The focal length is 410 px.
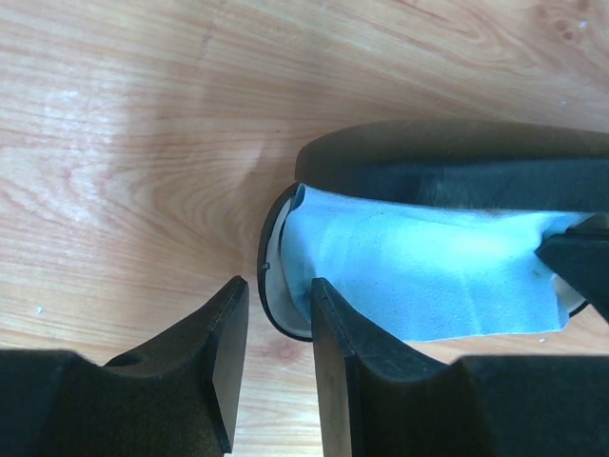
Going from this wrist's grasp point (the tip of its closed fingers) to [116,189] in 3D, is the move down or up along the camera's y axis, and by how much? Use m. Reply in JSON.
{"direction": "up", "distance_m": 0.033}

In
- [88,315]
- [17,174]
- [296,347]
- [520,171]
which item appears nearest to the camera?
[520,171]

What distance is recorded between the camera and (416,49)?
147 millimetres

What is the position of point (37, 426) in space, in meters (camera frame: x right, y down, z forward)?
(-0.020, 0.015, 0.029)

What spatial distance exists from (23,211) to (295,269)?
0.091 m

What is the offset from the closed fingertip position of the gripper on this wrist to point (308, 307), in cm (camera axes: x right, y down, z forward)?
(1.1, 0.9, 0.0)

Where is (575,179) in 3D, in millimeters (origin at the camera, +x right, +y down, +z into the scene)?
(57, -10, 90)

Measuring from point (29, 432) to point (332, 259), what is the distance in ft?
0.423

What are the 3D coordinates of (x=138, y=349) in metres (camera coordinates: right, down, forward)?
(-0.033, 0.024, 0.079)

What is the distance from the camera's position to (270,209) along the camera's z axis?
0.149 m

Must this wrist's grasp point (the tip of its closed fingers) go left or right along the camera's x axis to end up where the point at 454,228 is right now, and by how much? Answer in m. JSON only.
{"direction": "right", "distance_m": 0.070}

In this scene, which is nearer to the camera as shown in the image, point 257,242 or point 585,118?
point 257,242

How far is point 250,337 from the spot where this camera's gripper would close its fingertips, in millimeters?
33

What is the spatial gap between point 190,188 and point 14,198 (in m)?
0.055

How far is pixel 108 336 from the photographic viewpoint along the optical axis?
14.8 cm

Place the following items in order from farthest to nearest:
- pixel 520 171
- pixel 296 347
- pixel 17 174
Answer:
pixel 296 347
pixel 17 174
pixel 520 171

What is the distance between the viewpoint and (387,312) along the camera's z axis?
164 millimetres

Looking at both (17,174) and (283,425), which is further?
(283,425)

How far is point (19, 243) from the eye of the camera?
128mm

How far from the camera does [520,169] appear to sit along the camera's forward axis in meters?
0.088

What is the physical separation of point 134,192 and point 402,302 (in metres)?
0.109

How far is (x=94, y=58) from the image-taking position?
117 millimetres

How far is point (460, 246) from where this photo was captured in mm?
173

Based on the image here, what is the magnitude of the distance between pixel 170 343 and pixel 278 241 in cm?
6.6

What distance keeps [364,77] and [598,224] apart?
12.3 centimetres

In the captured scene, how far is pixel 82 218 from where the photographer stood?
13.1 cm
